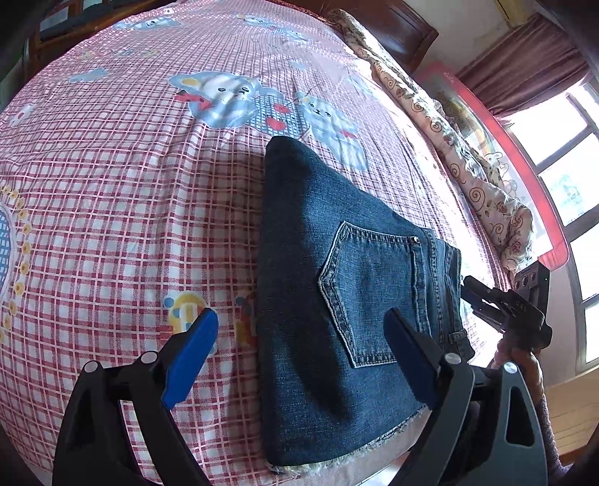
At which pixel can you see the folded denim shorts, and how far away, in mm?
column 336, row 299, 144 mm
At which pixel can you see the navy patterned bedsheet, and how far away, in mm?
I can't find the navy patterned bedsheet in this picture.
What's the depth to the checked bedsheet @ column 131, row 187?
134 mm
